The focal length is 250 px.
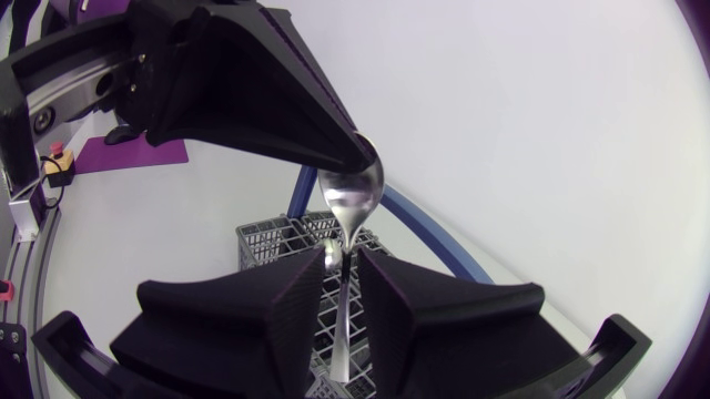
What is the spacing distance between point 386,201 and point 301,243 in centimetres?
12.0

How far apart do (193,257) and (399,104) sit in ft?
2.25

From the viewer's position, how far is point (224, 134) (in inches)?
3.16

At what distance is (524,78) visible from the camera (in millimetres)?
456

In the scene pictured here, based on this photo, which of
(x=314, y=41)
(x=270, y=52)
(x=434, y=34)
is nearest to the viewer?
(x=270, y=52)

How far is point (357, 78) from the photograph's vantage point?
33.92 inches

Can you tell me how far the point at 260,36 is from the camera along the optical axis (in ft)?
0.20

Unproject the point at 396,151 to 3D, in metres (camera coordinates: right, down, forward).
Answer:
(0.163, -0.112, 0.774)

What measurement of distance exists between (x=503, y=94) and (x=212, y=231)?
699 millimetres

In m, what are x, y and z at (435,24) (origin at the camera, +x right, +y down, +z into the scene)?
(0.271, -0.484, 0.604)

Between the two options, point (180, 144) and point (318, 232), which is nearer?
point (318, 232)

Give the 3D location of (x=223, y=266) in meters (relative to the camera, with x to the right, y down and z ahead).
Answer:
(-0.178, 0.117, 0.327)

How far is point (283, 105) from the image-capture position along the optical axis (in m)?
0.08

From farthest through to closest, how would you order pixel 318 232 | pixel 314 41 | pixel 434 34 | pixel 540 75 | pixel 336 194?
pixel 314 41 > pixel 434 34 > pixel 540 75 > pixel 318 232 > pixel 336 194

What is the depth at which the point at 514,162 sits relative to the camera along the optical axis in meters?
0.51

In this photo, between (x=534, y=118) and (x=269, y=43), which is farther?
(x=534, y=118)

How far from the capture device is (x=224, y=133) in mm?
80

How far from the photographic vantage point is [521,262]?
50.0 centimetres

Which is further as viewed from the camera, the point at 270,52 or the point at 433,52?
the point at 433,52

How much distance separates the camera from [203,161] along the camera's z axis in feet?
1.89

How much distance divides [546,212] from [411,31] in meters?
0.65

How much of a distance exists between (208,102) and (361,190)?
72 millimetres

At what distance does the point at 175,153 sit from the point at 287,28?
642mm
